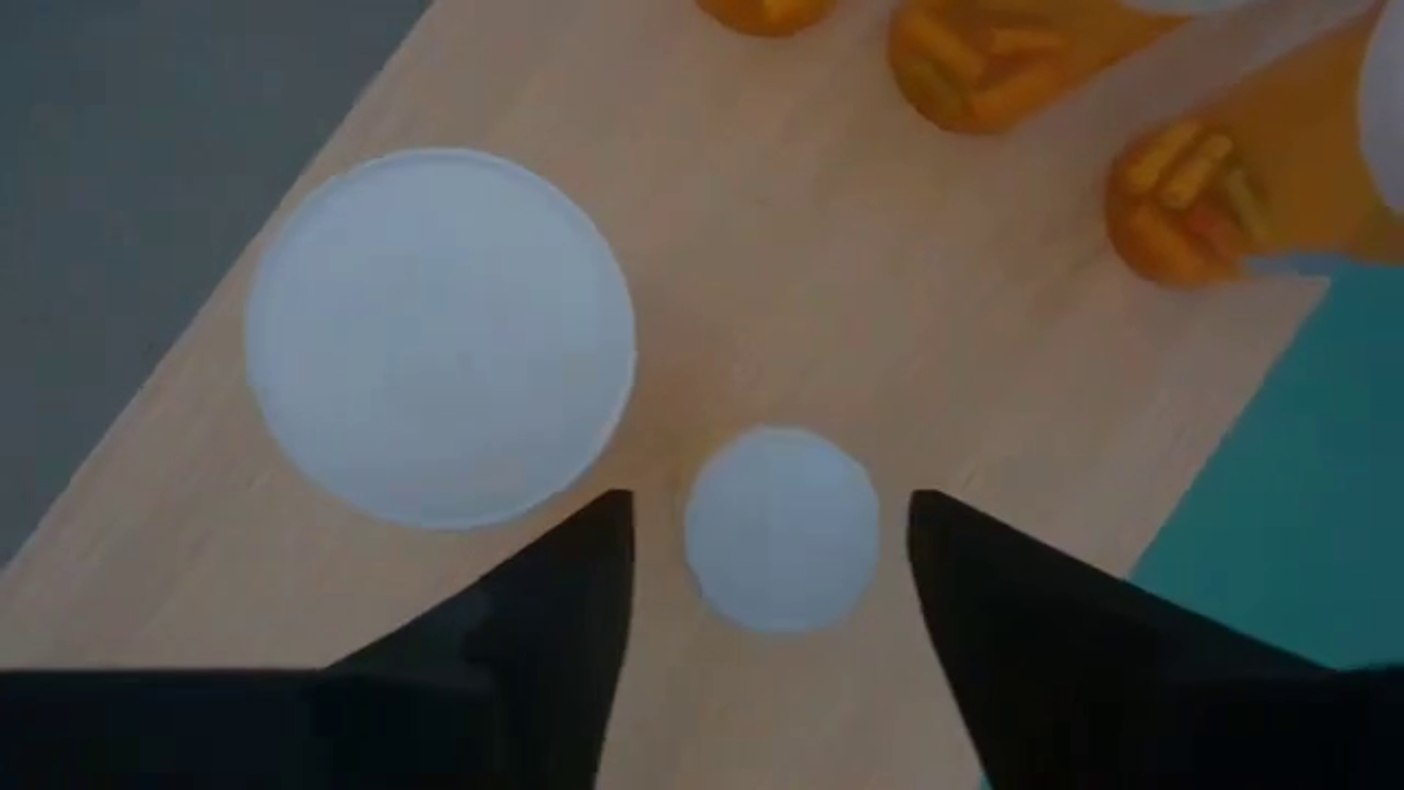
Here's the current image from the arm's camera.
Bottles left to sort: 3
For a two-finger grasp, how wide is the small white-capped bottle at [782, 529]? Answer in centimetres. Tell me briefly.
The breadth of the small white-capped bottle at [782, 529] is about 2.5 centimetres.
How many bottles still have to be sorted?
There are 3 bottles left to sort.
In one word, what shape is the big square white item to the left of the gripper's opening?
Round
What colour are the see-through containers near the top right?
The see-through containers are orange.
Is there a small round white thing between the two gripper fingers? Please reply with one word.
Yes
